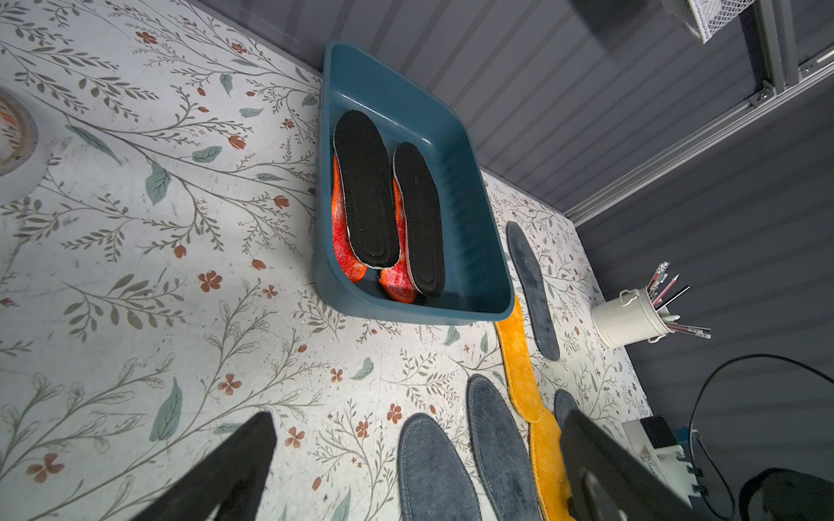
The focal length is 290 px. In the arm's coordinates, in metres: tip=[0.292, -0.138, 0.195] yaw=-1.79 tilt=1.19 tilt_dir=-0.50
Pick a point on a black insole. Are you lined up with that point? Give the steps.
Black insole: pixel (357, 142)
Spot straight below the gripper: (276, 461)
Gap right in the image ~ 0.002 m
Gap up in the image ~ 0.324 m
Image right, in the arm's axes = (cos(yaw), sin(yaw)) = (cos(-1.79), sin(-1.79)) = (-0.217, -0.976)
Image up, in the arm's axes = (-sin(yaw), cos(yaw)) = (0.976, -0.217)
Move = gap right * image right + gap up * image up = 0.002 * (-0.217, -0.976) + 0.324 * (0.976, -0.217) = (0.316, -0.072) m
New position = tip + move = (0.292, -0.138) + (0.316, -0.072) = (0.608, -0.210) m
Length of the move = sqrt(0.316**2 + (-0.072)**2) = 0.324 m
Lined up (within 0.02 m)? 0.324 >= 0.02, so no
